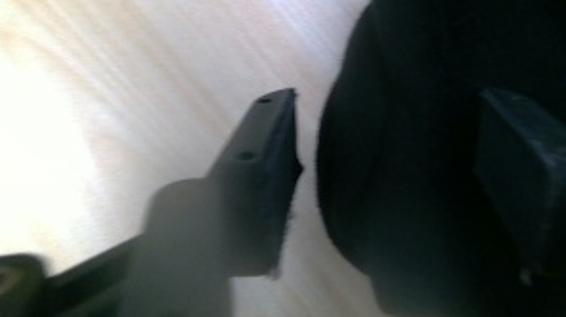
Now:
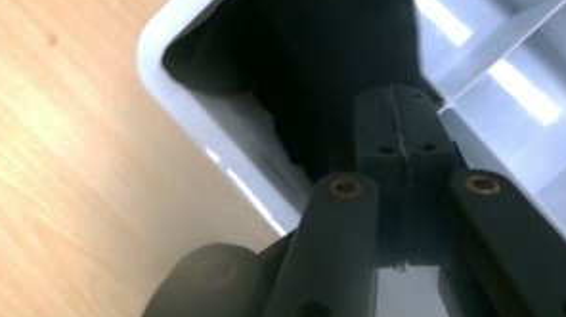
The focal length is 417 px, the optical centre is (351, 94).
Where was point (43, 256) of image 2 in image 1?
[95, 184]
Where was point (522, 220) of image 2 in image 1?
on the gripper
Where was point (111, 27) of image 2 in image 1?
out of view
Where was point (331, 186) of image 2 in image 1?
on the gripper
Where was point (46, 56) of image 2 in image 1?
out of view
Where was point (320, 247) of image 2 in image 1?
on the gripper
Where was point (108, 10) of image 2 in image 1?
out of view
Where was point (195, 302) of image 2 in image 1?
on the gripper
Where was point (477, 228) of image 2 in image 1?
on the gripper
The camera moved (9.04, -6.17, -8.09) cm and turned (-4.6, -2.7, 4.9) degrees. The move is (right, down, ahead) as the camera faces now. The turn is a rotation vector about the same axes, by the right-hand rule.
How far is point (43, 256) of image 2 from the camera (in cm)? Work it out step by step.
Match in image 1: (95, 184)
Lens distortion: small
Without the rotation = (95, 184) rotated by (4.6, 2.7, -4.9) degrees = (132, 167)
Parallax in x = 132 − 43 = 89 px
Pixels from centre = 132 − 351 = -219 px
Depth = (focal length × move right − pixels from centre × move ahead) / parallax = (417 × 9.04 − (-219) × (-8.09)) / 89 = (3769.68 − 1771.71) / 89 = 1997.97 / 89 = 22.4 cm
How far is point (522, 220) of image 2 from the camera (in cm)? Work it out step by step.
Match in image 1: it moves with the camera, so can't triangulate
Estimated depth ≈ 6.1 cm
